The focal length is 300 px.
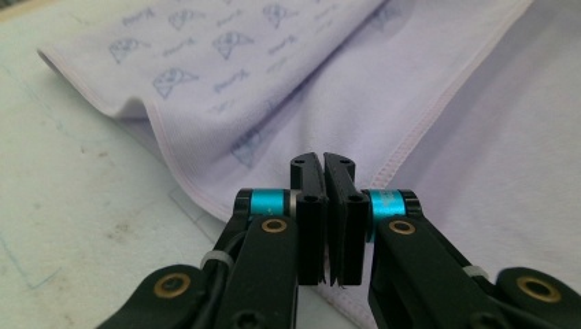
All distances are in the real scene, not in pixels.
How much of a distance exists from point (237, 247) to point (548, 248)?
15.1 cm

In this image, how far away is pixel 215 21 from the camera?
240 millimetres

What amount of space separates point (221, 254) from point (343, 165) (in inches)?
2.06

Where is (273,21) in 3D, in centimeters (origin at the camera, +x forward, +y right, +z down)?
(23.8, -1.4, -11.5)

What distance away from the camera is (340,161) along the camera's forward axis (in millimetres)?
108

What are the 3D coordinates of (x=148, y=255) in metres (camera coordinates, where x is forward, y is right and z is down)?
(0.142, -0.068, 0.044)

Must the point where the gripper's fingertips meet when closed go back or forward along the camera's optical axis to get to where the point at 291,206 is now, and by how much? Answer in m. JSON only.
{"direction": "back", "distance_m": 0.029}

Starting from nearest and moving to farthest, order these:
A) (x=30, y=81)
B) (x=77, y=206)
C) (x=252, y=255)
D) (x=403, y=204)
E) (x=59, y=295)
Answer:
(x=252, y=255), (x=403, y=204), (x=59, y=295), (x=77, y=206), (x=30, y=81)

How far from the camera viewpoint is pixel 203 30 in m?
0.23

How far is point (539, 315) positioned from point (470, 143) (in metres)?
0.15

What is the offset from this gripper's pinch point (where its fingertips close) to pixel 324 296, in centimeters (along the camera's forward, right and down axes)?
(1.5, 0.5, 5.0)

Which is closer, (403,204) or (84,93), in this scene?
(403,204)

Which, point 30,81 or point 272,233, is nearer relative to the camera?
point 272,233

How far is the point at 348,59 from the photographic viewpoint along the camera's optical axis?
0.21 meters

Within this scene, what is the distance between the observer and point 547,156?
16.8 centimetres

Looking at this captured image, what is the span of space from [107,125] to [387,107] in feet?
0.58

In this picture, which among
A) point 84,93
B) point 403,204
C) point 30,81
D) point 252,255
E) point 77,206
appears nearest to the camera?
point 252,255

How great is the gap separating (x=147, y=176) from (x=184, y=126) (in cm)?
4.1

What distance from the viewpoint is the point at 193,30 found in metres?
0.23

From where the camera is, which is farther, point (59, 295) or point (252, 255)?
point (59, 295)

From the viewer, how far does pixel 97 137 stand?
185mm

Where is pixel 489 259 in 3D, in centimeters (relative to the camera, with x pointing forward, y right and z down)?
(13.7, 9.2, 4.4)

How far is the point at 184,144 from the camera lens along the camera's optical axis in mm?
149

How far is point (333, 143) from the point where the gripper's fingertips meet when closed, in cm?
5.9

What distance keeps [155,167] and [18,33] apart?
214 mm

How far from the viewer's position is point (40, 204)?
0.523 ft

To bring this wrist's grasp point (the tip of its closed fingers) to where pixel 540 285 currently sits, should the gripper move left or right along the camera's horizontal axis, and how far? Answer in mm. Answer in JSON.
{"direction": "right", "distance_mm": 38}
